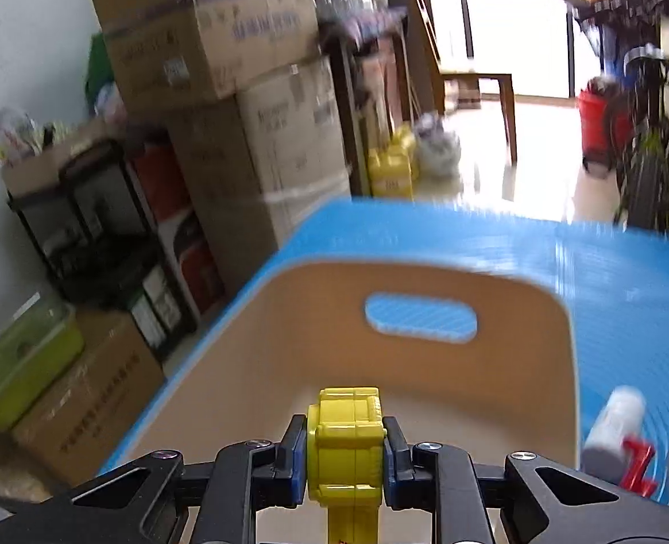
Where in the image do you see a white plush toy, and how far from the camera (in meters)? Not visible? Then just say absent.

absent

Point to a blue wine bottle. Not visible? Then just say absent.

absent

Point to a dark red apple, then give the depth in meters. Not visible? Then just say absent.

absent

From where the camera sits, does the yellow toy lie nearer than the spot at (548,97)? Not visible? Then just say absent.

Yes

